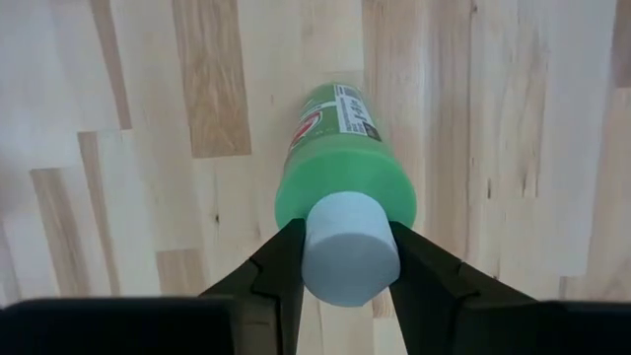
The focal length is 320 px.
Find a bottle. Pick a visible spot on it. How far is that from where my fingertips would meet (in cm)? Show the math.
Where the fingertips would meet: at (347, 233), depth ≈ 10.9 cm
Bottle: at (347, 188), depth ≈ 10.2 cm
Forward = object depth − fingertip depth = 10.2 − 10.9 = -0.7 cm
Right of the fingertips ≈ -0.1 cm
Down from the fingertips ≈ -1.5 cm
Straight-line distance = √(forward² + right² + down²) = √((-0.7)² + (-0.1)² + (-1.5)²) = 1.7 cm
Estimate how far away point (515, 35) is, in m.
0.226
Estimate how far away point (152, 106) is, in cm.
24.0
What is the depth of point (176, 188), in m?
0.252
